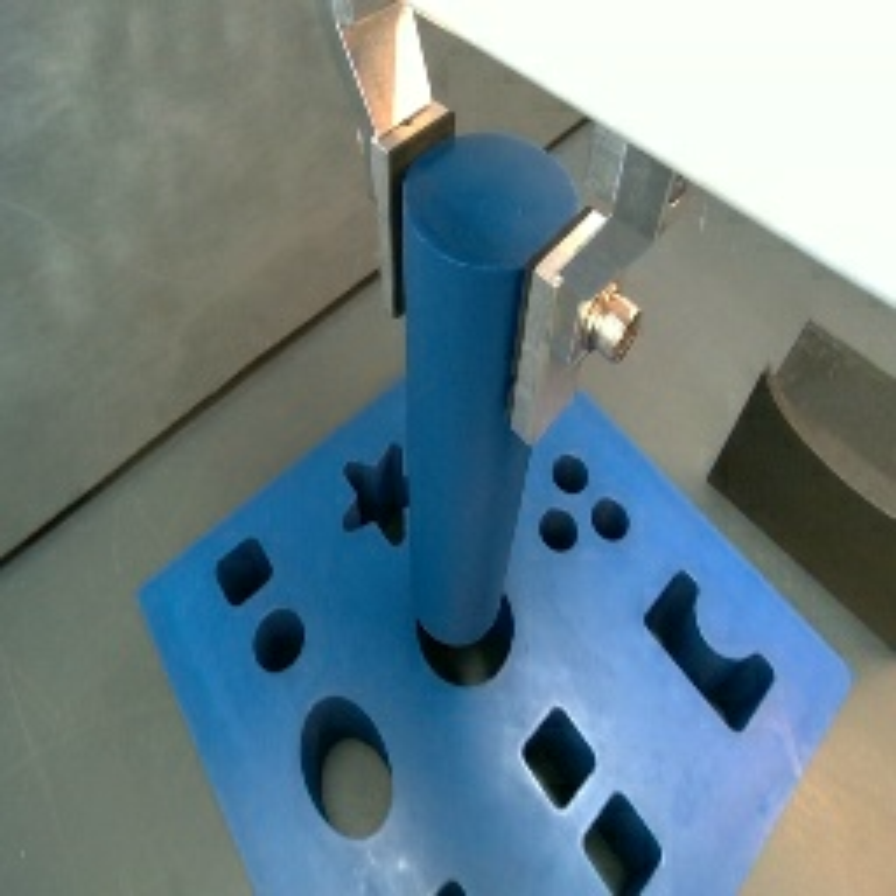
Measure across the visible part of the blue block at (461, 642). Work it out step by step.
Real size ~ 28.9 cm
Opposite edges: (155, 642), (820, 642)
Size in the image = 820 - 155 = 665 px
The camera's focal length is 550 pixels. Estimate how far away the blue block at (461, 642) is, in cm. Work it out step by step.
Depth = focal length * real size / size in the image = 550 * 28.9 / 665 = 23.9 cm
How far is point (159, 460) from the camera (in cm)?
34.4
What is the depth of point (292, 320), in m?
0.387
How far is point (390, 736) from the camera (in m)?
0.219
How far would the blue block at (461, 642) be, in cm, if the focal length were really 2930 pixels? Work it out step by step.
Depth = focal length * real size / size in the image = 2930 * 28.9 / 665 = 127.3 cm
